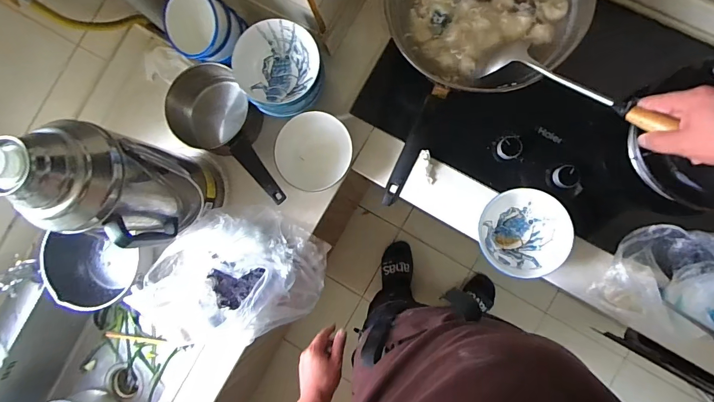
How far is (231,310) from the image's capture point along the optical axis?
67.5 centimetres

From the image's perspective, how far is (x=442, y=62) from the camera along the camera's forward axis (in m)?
0.622

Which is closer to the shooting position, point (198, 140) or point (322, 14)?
point (322, 14)

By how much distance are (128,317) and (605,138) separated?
1261 millimetres

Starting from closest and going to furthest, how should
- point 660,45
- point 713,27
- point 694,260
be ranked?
point 694,260 → point 713,27 → point 660,45

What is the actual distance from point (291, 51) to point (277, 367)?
1307mm

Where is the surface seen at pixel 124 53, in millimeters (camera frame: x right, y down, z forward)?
(-506, -321, 819)

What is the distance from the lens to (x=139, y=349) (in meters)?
1.072

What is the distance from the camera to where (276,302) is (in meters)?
0.713

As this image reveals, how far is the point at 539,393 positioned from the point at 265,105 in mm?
593

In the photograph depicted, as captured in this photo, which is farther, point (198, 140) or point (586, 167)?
point (198, 140)

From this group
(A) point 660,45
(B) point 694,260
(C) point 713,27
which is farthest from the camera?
(A) point 660,45

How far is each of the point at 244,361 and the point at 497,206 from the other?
4.058 ft

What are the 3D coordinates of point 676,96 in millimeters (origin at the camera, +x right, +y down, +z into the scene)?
(356, -117, 421)

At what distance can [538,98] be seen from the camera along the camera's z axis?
713 millimetres

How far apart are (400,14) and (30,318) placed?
111.8cm

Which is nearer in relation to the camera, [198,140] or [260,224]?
[260,224]

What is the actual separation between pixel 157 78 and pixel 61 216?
17.51 inches

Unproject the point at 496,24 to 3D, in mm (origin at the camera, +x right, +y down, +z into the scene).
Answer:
(230, -291, 623)

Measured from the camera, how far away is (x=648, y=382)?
4.675 feet

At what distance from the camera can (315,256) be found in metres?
0.755

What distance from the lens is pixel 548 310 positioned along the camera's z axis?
149.5cm

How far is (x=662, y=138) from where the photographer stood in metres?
0.436
